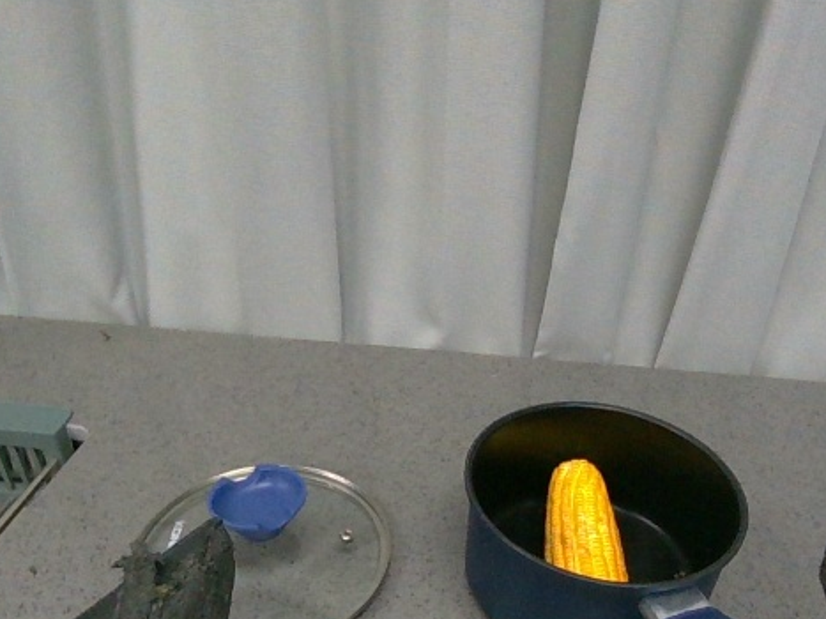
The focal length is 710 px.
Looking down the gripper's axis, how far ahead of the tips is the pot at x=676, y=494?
About 31.5 centimeters
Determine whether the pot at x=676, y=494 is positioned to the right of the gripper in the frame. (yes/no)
Yes
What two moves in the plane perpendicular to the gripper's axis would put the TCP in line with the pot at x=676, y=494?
14.2 centimeters right, 22.3 centimeters down
